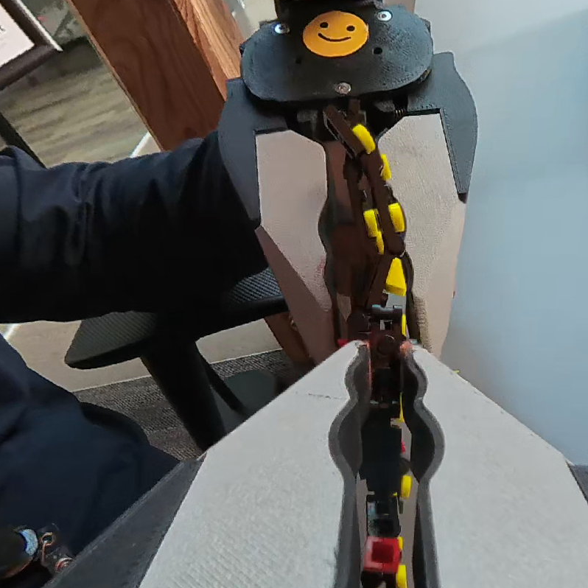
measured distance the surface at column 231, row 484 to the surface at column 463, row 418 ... 42 millimeters
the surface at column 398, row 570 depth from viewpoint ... 136 millimeters
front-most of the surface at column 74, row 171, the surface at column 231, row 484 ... the surface at column 231, row 484
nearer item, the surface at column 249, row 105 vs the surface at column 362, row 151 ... the surface at column 362, row 151
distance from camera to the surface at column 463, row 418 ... 101 millimeters
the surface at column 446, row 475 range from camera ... 87 millimeters
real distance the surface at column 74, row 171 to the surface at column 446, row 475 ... 482 millimeters
